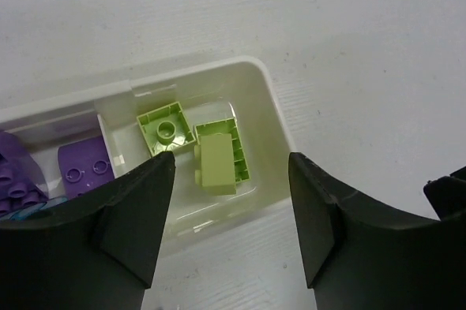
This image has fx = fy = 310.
To pan the camera from the lime-green bricks near (218, 160) toward the purple blocks near (84, 164), which way should it turn, left or right?
Answer:
left
If the centre marker had to be moved to sit on the purple blocks near (84, 164), should the marker go right or left?
Answer:
left
